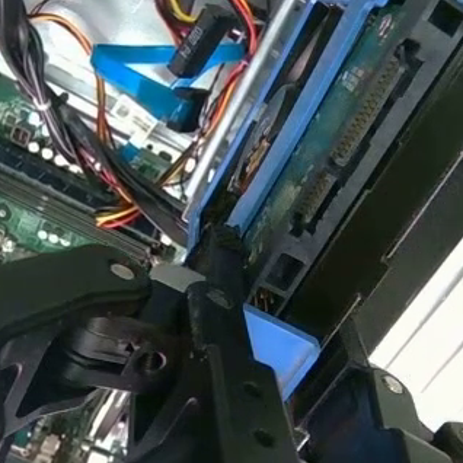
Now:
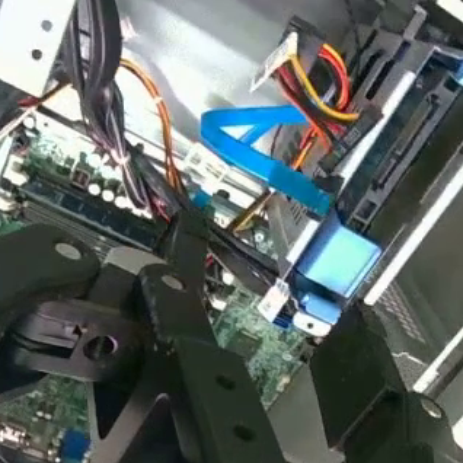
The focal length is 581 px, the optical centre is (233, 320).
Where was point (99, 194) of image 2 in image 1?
[38, 152]
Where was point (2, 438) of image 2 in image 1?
out of view
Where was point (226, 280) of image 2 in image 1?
[164, 240]
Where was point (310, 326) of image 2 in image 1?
hidden
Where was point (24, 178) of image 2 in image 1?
out of view
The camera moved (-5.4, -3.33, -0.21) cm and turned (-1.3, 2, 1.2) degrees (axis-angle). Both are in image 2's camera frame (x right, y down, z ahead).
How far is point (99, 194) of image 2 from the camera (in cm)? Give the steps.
In image 1: (38, 152)
Lens distortion: small
Without the rotation = (38, 152) rotated by (1.3, -2, -1.2) degrees = (10, 140)
Disparity in x = 10 - 99 = -89 px
Pixels from centre = 10 - 233 = -223 px
Depth = (focal length * move right - pixels from centre * move ahead) / disparity = (581 * (-5.4) - (-223) * (-0.21)) / (-89) = (-3137.4 - 46.83) / (-89) = -3184.23 / (-89) = 35.8 cm
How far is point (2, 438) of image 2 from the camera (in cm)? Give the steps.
In image 1: out of view, so can't triangulate
Depth by eye ~ 43.5 cm
